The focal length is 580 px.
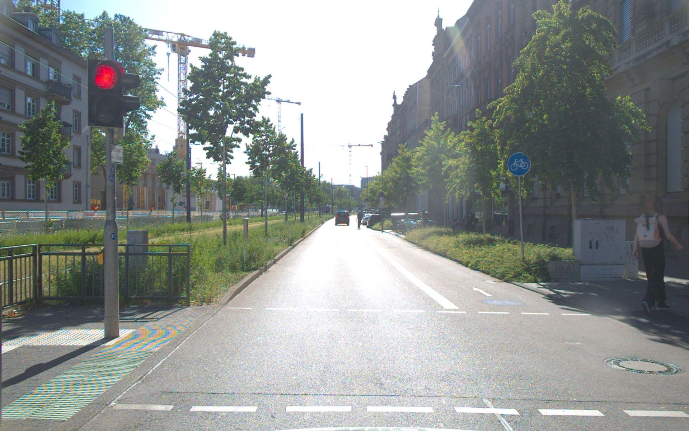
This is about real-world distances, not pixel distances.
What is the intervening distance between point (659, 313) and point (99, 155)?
64560mm

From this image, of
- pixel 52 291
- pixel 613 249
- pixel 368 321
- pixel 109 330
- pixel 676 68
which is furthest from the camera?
pixel 676 68

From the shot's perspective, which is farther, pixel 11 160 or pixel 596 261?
pixel 11 160

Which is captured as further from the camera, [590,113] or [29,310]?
[590,113]

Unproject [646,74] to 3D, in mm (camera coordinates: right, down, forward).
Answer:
(10200, -4527, 19969)

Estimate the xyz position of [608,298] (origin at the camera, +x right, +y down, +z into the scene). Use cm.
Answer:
(491, 156, 1104)

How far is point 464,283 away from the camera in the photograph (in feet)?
44.4

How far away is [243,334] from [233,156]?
10136mm

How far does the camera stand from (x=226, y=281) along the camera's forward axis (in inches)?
475

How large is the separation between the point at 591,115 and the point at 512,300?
6.17 m

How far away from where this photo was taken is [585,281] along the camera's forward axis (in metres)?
13.6

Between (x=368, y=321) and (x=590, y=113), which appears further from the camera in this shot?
(x=590, y=113)

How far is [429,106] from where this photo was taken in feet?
232

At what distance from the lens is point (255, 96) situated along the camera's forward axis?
16760 mm

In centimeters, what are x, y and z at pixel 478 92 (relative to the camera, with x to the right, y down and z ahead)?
(1019, -906, 4602)

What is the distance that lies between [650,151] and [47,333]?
761 inches

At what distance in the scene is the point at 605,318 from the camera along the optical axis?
910 cm

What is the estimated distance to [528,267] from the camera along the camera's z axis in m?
14.8

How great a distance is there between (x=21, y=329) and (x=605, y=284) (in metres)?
11.3

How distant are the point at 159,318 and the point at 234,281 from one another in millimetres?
3907

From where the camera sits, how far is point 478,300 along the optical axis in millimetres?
10896

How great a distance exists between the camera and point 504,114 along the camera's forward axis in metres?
16.7

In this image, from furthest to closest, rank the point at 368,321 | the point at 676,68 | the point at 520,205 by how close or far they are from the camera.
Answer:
the point at 520,205
the point at 676,68
the point at 368,321
